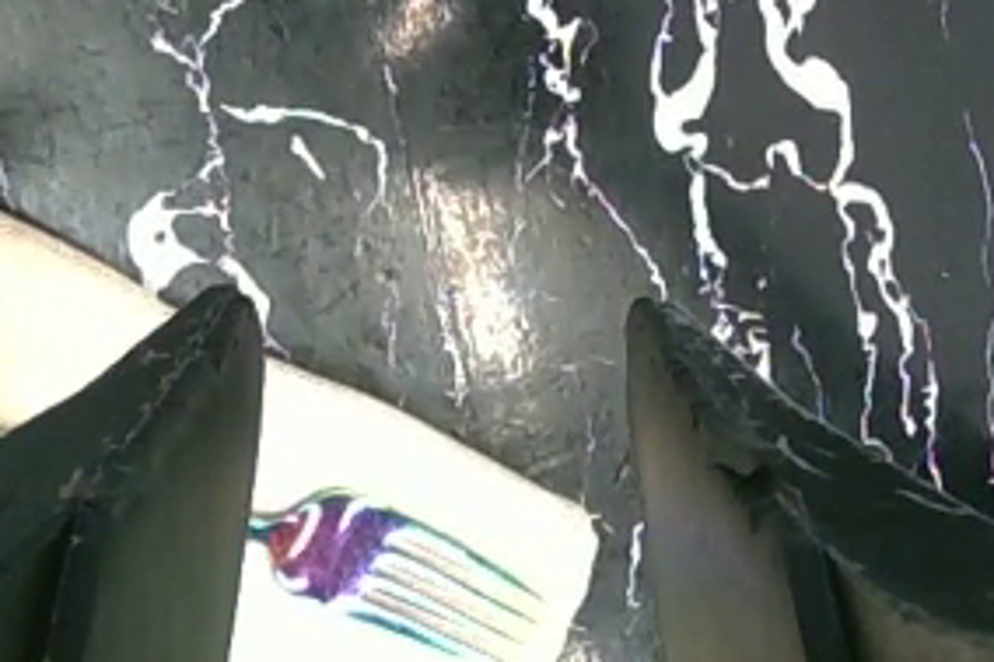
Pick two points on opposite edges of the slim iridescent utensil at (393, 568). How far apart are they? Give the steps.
Physical span ≈ 2.2 cm
Edge pixels: (371, 622), (415, 518)
Apparent span = √((415 − 371)² + (622 − 518)²) = 113 px
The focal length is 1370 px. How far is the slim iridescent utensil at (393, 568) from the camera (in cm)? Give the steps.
Depth = focal length × physical span / apparent span = 1370 × 2.2 / 113 = 26.7 cm
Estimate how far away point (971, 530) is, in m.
0.09
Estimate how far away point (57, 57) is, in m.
0.25
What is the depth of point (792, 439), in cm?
10.2
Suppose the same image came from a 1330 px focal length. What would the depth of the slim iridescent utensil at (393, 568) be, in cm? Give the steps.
Depth = focal length × physical span / apparent span = 1330 × 2.2 / 113 = 25.9 cm
